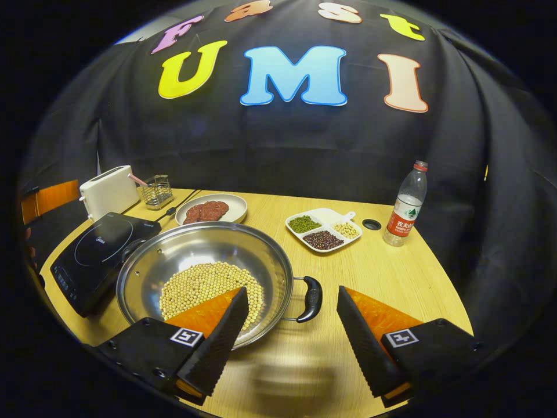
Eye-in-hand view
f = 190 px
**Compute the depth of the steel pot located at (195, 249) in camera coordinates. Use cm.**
33.4 cm

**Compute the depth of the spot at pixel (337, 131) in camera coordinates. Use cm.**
54.5 cm

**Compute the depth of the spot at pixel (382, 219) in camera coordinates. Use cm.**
51.3 cm

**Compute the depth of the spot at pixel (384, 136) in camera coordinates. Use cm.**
51.5 cm

